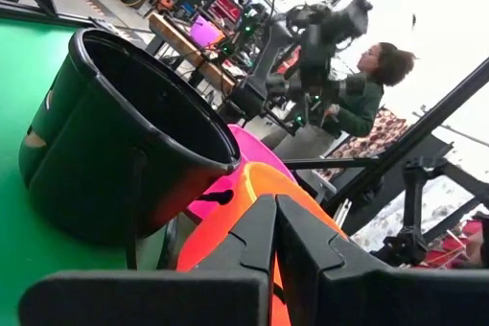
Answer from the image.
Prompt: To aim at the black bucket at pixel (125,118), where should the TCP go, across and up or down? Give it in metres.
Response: Left: 0.093 meters / up: 0.009 meters

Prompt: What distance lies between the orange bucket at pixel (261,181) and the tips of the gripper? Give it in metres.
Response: About 0.229 meters

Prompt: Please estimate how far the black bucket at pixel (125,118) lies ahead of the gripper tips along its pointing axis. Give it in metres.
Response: About 0.106 meters

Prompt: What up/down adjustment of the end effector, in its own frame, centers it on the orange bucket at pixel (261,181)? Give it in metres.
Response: Down: 0.086 meters

